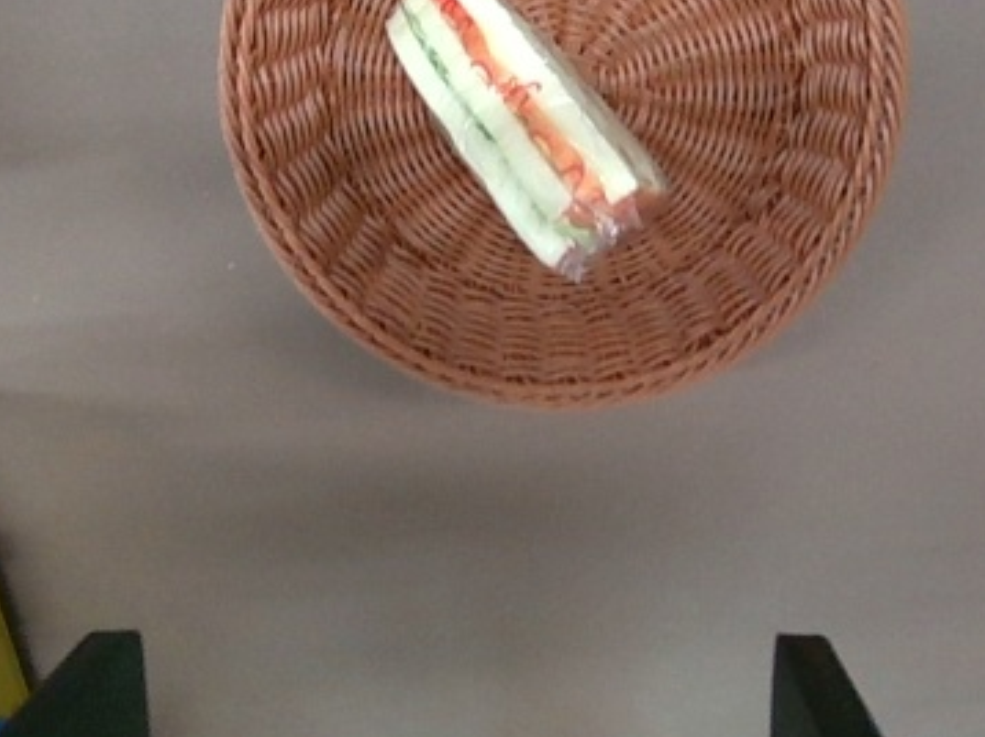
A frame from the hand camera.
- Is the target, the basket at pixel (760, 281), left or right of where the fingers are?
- With respect to the fingers, the basket at pixel (760, 281) is located on the right.
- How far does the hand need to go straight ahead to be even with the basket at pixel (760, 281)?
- For the fingertips to be even with the basket at pixel (760, 281), the arm must advance 34.4 cm.
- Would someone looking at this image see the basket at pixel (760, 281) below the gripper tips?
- No.
